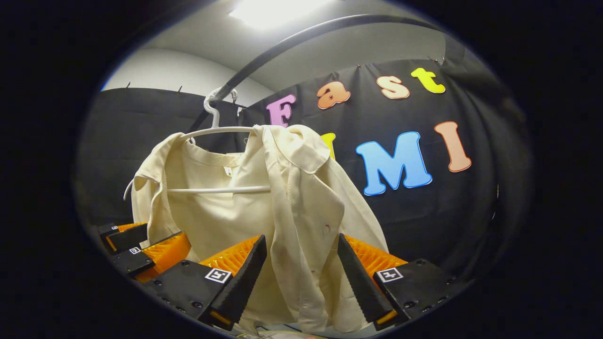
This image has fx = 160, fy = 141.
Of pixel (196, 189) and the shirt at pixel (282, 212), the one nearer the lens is the shirt at pixel (282, 212).
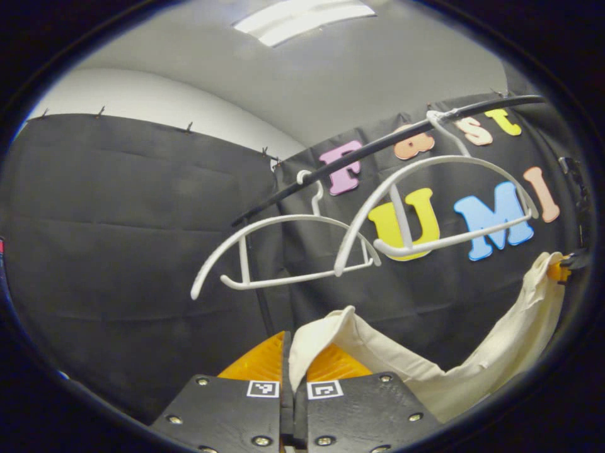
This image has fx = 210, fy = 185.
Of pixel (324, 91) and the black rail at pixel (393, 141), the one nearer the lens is the black rail at pixel (393, 141).
